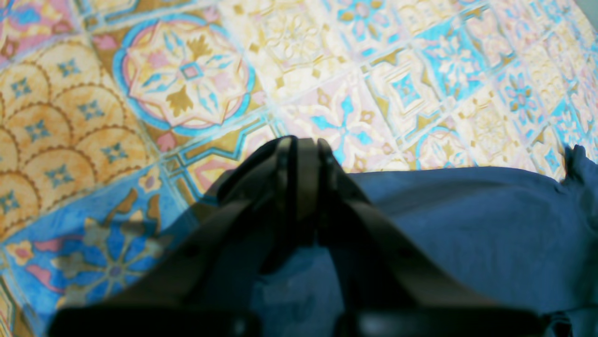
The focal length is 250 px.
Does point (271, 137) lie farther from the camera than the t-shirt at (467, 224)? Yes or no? no
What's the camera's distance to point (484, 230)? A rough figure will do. I'd say 23 centimeters.
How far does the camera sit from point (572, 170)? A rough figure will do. 33 centimeters from the camera.
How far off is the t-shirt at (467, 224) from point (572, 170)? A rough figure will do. Approximately 24 centimeters.
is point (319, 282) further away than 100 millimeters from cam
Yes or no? yes
